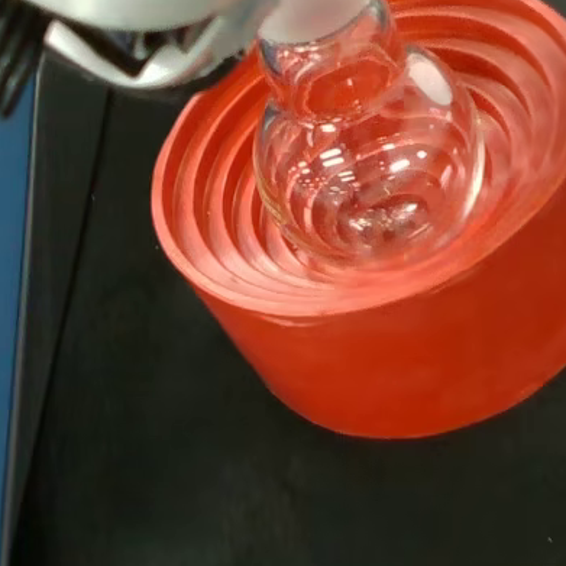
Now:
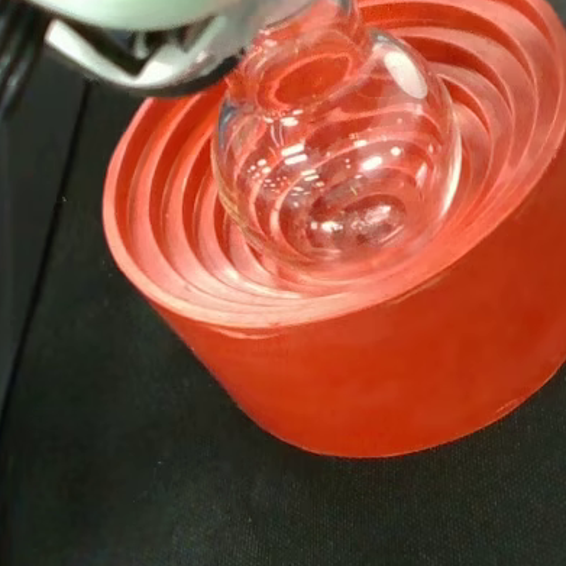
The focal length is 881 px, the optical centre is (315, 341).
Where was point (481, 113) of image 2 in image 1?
[502, 120]
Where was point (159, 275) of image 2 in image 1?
[207, 267]
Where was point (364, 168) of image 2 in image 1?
[391, 170]
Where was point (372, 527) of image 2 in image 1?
[403, 502]
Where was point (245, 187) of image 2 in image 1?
[284, 186]
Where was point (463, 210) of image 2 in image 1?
[488, 210]
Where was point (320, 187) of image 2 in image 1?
[356, 187]
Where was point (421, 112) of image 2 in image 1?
[447, 118]
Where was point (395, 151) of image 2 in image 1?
[421, 154]
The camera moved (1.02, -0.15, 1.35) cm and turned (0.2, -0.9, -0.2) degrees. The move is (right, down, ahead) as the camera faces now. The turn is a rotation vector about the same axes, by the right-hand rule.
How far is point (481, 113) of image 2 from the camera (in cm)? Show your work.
Match in image 1: (502, 120)
Lens distortion: small
Without the rotation = (502, 120) rotated by (-0.2, 0.9, 0.2) degrees = (517, 123)
Disparity in x = 517 - 481 = 36 px
Pixels from centre = 517 - 315 = 202 px
Depth = (focal length * move right - pixels from centre * move ahead) / disparity = (881 * 1.02 - 202 * 1.35) / 36 = (898.62 - 272.7) / 36 = 625.92 / 36 = 17.4 cm
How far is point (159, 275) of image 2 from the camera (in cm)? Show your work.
Match in image 1: (207, 267)
Lens distortion: small
Without the rotation = (207, 267) rotated by (-0.2, 0.9, 0.2) degrees = (221, 270)
Disparity in x = 221 - 159 = 62 px
Pixels from centre = 221 - 315 = -94 px
Depth = (focal length * move right - pixels from centre * move ahead) / disparity = (881 * 1.02 - (-94) * 1.35) / 62 = (898.62 - (-126.9)) / 62 = 1025.52 / 62 = 16.5 cm
